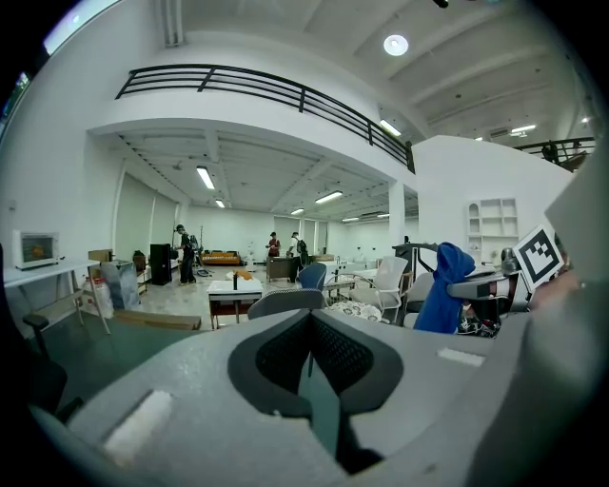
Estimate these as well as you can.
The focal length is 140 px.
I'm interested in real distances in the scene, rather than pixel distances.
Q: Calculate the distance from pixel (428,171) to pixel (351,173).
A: I'd say 6.7ft.
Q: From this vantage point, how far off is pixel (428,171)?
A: The depth is 9.0ft.
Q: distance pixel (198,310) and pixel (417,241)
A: 23.1ft or so.
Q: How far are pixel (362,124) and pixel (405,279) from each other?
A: Straight line: 9.8ft.
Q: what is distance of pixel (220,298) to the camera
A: Close to 4.5ft.
